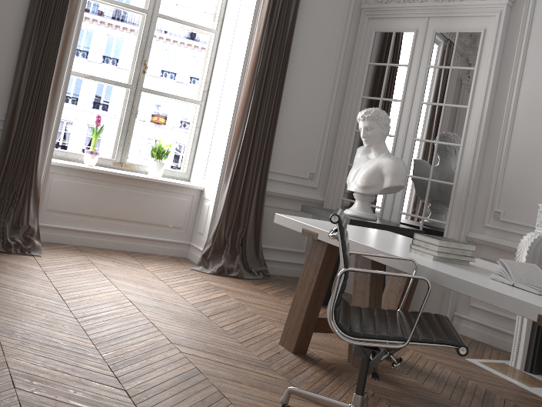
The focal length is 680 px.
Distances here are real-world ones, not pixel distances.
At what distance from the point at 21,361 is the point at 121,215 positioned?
3.22 metres

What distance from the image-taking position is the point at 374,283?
4.03 meters

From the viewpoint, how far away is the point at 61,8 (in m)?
5.33

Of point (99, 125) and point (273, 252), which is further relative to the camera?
point (273, 252)

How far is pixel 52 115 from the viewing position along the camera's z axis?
5445 millimetres

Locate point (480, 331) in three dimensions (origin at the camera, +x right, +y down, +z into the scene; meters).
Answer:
(1.65, 1.00, 5.45)

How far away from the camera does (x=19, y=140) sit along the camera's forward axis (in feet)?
17.5

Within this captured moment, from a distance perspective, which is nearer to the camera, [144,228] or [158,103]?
[144,228]

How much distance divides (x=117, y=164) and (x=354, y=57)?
8.24 feet

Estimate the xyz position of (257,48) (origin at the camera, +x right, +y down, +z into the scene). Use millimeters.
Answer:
(-121, -1409, 6104)

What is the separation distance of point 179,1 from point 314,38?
11.6 ft

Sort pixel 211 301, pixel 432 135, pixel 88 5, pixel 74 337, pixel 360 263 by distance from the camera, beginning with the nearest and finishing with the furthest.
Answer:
pixel 74 337 < pixel 360 263 < pixel 211 301 < pixel 432 135 < pixel 88 5

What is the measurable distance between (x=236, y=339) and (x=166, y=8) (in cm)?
638

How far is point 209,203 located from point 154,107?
350 centimetres

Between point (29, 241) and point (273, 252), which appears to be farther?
point (273, 252)

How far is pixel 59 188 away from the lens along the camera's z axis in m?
5.96

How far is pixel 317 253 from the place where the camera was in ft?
13.0

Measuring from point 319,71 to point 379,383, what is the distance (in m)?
3.56

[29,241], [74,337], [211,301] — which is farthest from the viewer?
[29,241]

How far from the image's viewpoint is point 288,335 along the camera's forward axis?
4122mm

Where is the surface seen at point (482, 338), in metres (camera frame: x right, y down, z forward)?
(1.66, 1.05, 5.44)

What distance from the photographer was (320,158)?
670cm

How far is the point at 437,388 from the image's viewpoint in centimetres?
394
